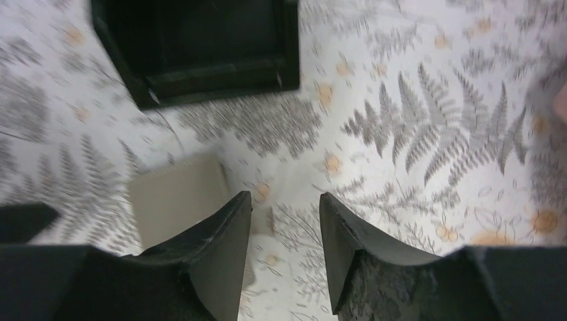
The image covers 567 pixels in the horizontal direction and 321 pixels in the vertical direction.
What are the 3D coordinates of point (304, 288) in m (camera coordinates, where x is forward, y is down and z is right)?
(0.232, 0.100, 0.015)

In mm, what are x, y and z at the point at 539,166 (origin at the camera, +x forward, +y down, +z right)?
(240, 3, 213)

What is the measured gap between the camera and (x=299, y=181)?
9.34 inches

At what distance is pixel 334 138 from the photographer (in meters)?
0.240

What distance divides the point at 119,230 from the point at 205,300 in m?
0.200

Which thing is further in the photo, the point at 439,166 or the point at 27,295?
the point at 439,166

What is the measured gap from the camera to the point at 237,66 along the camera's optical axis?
197mm

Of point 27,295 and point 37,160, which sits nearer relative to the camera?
point 27,295

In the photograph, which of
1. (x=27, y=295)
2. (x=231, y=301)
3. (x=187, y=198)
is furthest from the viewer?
(x=187, y=198)

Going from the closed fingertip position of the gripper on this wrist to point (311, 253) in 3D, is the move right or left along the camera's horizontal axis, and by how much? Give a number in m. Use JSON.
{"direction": "right", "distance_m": 0.021}

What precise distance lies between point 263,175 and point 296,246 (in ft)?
0.208

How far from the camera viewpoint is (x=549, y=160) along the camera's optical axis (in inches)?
9.46

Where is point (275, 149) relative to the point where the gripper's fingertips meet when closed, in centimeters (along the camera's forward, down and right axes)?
(8.9, -3.0, -0.8)

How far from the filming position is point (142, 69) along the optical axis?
0.653ft

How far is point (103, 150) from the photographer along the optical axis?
23.7 centimetres

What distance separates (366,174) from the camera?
23.8 centimetres

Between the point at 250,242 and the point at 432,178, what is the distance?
159 millimetres

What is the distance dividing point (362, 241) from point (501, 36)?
0.266 meters

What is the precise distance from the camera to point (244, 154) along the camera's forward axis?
0.238 meters

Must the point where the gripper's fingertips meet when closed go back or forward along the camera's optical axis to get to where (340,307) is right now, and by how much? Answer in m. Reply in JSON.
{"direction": "back", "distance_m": 0.055}

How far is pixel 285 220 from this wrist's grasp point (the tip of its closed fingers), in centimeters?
9.0

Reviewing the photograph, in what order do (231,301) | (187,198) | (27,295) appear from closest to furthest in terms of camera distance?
(27,295)
(231,301)
(187,198)

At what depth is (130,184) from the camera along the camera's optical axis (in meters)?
0.235

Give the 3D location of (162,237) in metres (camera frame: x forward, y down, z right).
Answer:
(0.232, 0.059, -0.100)

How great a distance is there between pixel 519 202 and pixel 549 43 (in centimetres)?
13.9

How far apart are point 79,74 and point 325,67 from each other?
207 mm
